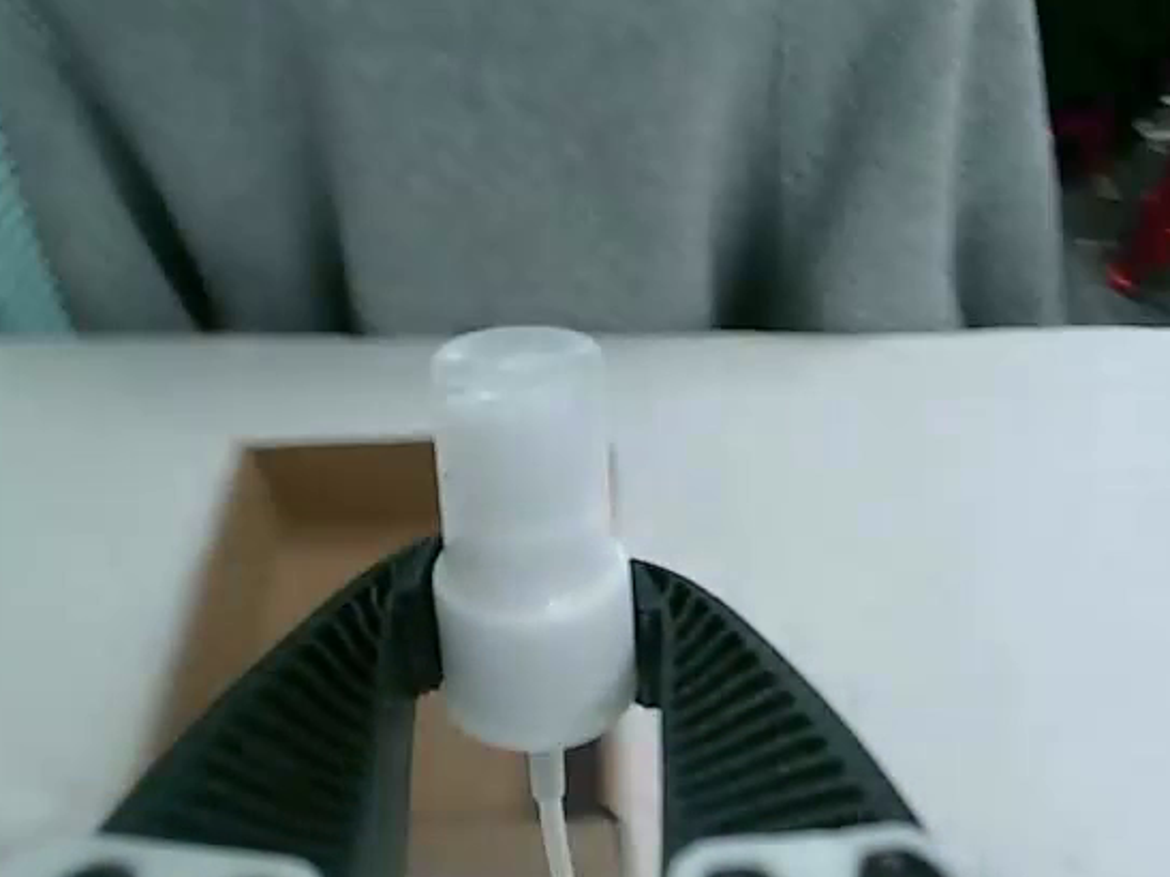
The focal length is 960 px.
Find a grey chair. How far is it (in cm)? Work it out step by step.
Pixel: (510, 114)
Endpoints: (5, 128), (1047, 128)
Apparent span = 1047 - 5 = 1042 px
True span ≈ 52.5 cm
Distance from the camera = focal length × true span / apparent span = 960 × 52.5 / 1042 = 48.4 cm
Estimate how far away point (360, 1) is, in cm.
41.7
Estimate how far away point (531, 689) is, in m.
0.12
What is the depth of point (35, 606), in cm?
43.1
